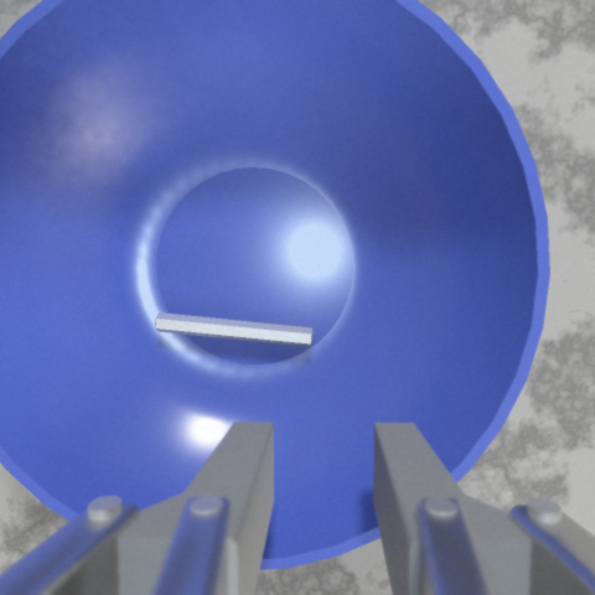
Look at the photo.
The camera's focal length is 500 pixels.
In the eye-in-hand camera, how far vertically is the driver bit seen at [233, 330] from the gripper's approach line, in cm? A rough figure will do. In the eye-in-hand camera, the up/down gap between the gripper's aim and the driver bit seen at [233, 330] is 3 cm up.
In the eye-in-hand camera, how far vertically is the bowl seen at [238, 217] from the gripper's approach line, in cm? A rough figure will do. In the eye-in-hand camera, the up/down gap between the gripper's aim and the bowl seen at [238, 217] is 6 cm up.
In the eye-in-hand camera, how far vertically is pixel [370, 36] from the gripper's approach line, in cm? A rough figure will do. In the eye-in-hand camera, the up/down gap between the gripper's aim and pixel [370, 36] is 11 cm up.
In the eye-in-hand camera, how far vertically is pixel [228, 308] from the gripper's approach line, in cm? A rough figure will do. In the eye-in-hand camera, the up/down gap between the gripper's aim and pixel [228, 308] is 3 cm up.
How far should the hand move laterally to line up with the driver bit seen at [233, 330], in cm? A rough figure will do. I need to move sideways to line up with the driver bit seen at [233, 330], and the move is 3 cm to the left.
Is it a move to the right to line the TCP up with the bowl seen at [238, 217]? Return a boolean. false
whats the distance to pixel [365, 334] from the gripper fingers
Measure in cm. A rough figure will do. From the fingertips, the distance to pixel [365, 334] comes to 5 cm.
